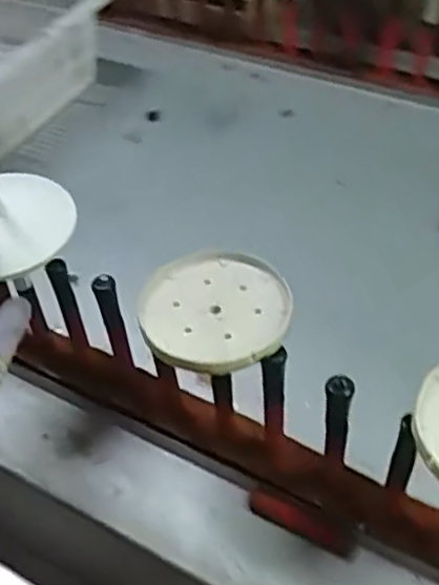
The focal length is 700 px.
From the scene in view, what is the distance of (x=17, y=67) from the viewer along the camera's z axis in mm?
902

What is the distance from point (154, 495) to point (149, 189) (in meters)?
0.472

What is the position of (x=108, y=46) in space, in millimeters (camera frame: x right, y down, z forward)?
(-182, -403, 1152)

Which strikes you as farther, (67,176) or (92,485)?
(67,176)

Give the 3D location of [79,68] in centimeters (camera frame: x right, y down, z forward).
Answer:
(-21.0, -33.4, 104.7)

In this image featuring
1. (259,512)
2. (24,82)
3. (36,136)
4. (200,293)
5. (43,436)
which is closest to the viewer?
(200,293)

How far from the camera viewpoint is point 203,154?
99.6cm

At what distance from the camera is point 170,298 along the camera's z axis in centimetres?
52.5

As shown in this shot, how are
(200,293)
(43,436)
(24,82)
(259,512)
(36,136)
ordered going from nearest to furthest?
(200,293)
(259,512)
(43,436)
(24,82)
(36,136)

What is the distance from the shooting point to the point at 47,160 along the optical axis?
0.989m

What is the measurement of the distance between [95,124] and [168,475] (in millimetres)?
591

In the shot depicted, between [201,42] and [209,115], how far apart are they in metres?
0.154

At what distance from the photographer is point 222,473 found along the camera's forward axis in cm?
61.2

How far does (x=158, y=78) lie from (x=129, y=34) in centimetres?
14.6

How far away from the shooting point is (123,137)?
3.330ft

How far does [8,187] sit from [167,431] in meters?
0.259

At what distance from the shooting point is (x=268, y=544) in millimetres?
573

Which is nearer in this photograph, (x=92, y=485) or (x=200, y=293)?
(x=200, y=293)

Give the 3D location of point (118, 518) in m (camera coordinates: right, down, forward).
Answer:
(-0.089, 0.197, 0.604)

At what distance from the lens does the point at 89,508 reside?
610 millimetres

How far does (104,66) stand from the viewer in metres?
1.128

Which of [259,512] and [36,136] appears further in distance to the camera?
[36,136]

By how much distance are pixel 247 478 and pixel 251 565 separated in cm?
7.1
